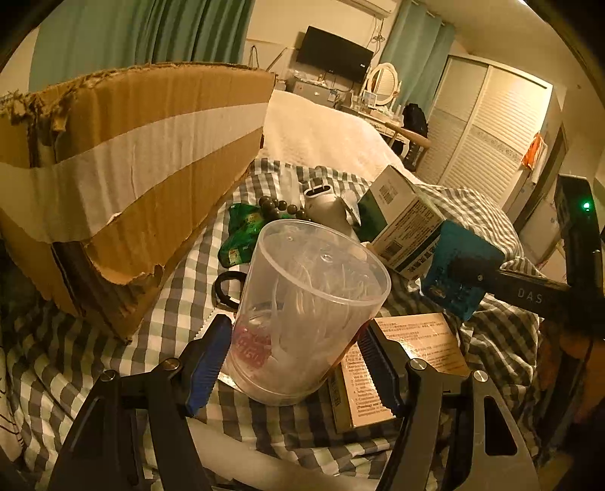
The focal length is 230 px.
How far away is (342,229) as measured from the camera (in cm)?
22.9

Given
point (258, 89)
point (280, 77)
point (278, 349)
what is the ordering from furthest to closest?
point (280, 77)
point (258, 89)
point (278, 349)

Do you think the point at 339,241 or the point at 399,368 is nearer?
the point at 399,368

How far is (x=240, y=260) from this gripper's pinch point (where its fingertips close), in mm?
86

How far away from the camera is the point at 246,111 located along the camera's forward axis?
0.17 metres

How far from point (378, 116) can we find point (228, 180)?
7.714 feet

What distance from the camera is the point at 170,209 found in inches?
4.33

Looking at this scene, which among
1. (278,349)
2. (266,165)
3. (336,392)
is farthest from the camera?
(266,165)

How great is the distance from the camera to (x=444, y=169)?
6.614 ft

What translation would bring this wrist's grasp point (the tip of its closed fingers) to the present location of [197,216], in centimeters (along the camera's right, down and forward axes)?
(-6.9, -6.3, 1.9)

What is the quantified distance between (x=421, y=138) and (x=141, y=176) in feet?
6.66

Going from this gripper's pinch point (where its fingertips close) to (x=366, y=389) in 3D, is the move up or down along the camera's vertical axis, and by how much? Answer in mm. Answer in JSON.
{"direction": "down", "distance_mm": 38}

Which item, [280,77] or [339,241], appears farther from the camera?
[280,77]

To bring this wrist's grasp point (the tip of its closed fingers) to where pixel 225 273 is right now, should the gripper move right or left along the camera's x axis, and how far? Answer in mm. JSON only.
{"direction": "left", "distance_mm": 56}

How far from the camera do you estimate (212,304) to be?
0.16 m

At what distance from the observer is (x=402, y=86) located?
1823 millimetres

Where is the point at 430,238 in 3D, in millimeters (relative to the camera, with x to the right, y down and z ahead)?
(129, -18, 193)

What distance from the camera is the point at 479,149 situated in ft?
5.04

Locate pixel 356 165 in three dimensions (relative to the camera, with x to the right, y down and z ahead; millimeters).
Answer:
(128, -192, 443)

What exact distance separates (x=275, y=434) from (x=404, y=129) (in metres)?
2.07

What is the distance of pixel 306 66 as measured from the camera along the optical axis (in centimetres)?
165.9

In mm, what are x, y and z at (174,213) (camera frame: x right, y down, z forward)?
(-68, -25, 117)

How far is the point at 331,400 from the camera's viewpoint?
0.418 ft

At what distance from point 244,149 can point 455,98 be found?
2839 mm

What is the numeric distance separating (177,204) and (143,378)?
0.305 ft

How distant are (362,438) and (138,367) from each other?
0.15m

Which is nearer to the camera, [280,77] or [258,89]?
[258,89]
